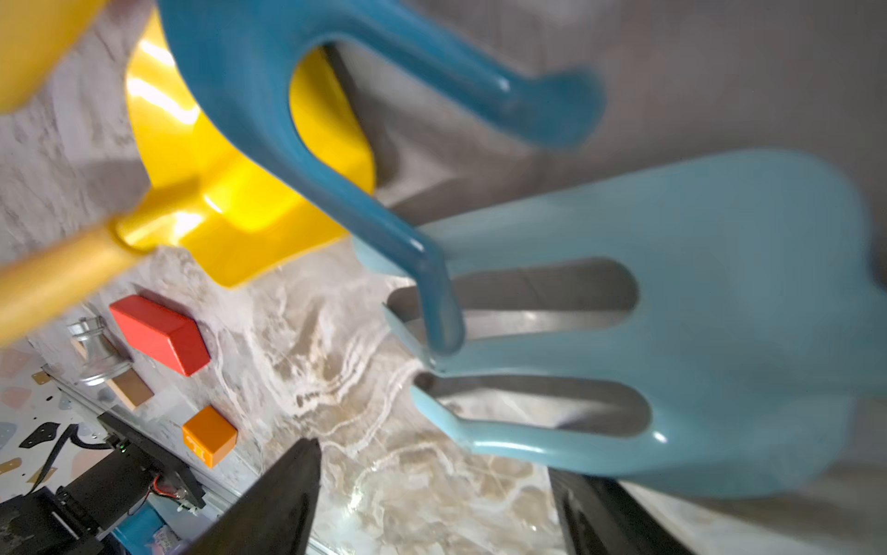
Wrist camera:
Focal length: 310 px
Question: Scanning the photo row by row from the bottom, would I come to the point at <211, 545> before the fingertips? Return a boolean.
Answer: true

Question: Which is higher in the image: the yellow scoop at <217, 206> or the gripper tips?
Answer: the yellow scoop at <217, 206>

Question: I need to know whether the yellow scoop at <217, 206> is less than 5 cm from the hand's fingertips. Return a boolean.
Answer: false

